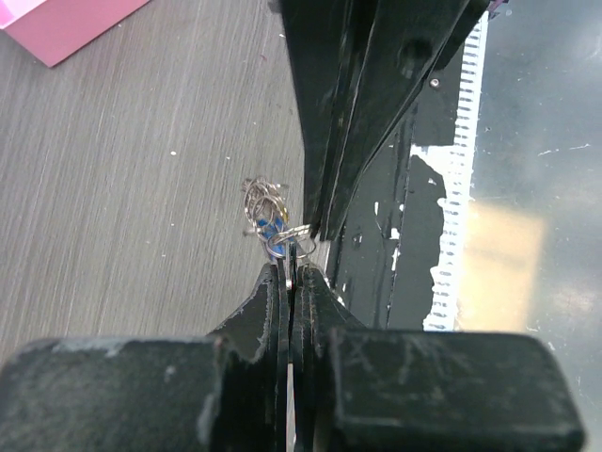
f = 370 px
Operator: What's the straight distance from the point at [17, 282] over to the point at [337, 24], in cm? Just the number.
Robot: 44.9
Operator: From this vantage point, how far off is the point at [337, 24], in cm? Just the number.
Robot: 9.4
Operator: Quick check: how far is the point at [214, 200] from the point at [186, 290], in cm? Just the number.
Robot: 10.1
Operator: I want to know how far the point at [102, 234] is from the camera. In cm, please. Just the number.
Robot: 39.9
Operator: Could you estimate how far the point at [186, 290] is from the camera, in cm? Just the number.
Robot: 38.9
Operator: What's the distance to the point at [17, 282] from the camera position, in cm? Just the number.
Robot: 39.3
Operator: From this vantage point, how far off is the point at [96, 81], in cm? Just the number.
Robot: 42.2
